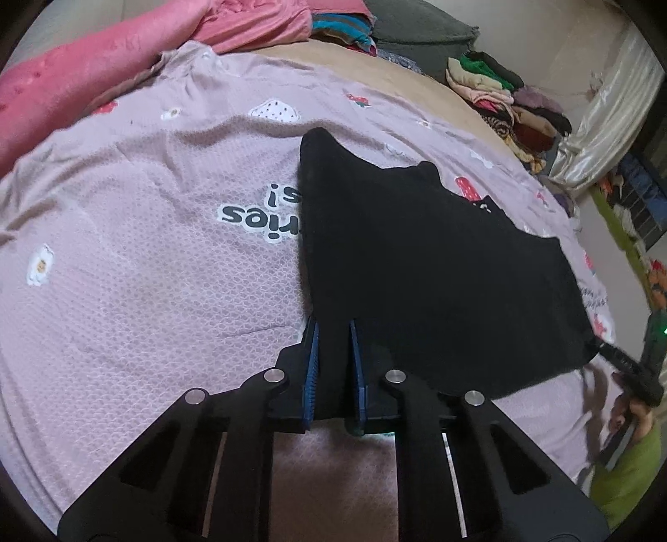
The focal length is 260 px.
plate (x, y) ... not in view
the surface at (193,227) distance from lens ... 158 mm
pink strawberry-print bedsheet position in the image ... (146,259)
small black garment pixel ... (433,267)
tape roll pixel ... no tape roll in this image
